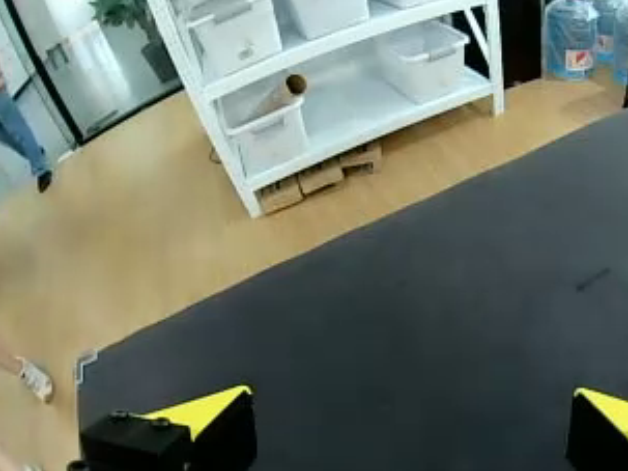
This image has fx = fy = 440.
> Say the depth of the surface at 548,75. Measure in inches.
About 70.3 inches.
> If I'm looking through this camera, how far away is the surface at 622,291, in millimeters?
About 311 millimeters.
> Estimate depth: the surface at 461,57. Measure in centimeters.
About 152.8 centimeters.
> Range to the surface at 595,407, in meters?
About 0.084 meters.
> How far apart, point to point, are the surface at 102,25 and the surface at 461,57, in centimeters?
About 236.0 centimeters.
